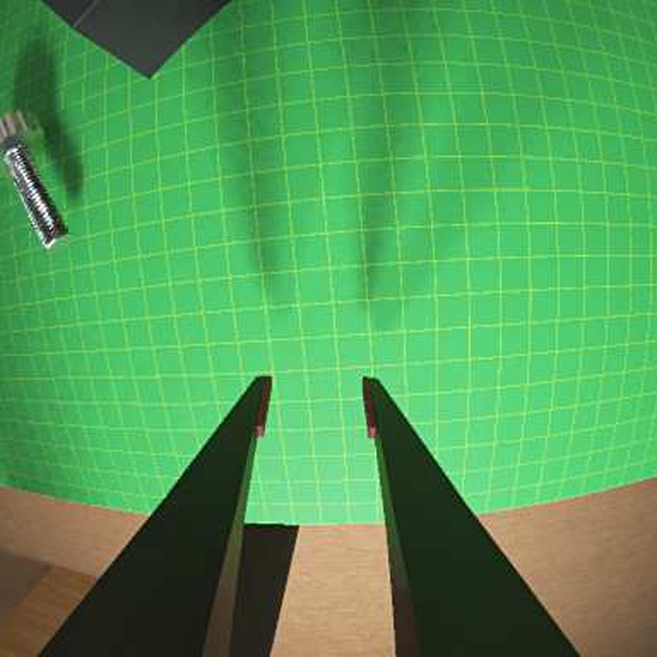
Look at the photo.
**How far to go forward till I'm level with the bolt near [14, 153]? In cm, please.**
Approx. 2.4 centimeters

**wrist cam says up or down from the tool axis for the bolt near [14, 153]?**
Up

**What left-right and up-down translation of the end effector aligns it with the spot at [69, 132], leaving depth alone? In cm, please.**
Left by 8.6 centimeters and up by 7.1 centimeters

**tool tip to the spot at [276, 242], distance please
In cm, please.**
Approx. 4.0 centimeters

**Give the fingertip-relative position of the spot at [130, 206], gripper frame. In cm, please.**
Left by 5.9 centimeters, up by 4.3 centimeters and forward by 3.0 centimeters

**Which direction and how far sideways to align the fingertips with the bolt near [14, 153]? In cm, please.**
Left by 9.9 centimeters

